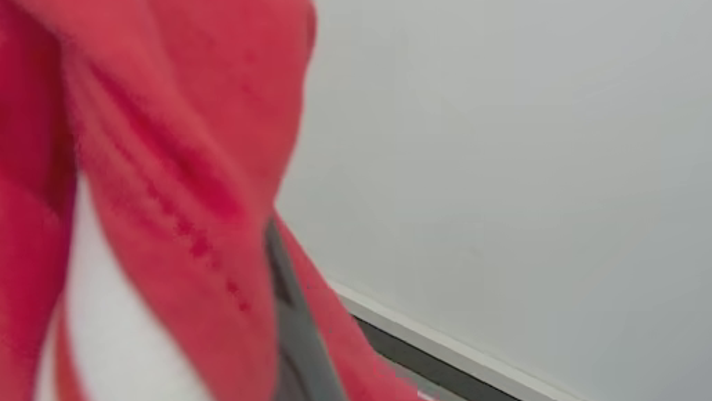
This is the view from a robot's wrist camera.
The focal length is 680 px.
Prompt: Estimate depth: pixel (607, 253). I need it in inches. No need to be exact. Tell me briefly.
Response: Along the camera's viewing axis, pixel (607, 253) is 21 inches out.

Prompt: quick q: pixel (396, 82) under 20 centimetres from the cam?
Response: no

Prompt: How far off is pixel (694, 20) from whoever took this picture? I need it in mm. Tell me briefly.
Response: Relative to the camera, pixel (694, 20) sits at a depth of 443 millimetres.

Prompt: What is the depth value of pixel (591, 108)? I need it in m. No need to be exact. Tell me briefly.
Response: Relative to the camera, pixel (591, 108) sits at a depth of 0.50 metres.

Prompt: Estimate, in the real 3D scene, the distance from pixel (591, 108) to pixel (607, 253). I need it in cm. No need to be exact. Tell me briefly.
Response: Pixel (591, 108) and pixel (607, 253) sit about 11 centimetres from each other.

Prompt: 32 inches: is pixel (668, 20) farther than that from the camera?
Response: no

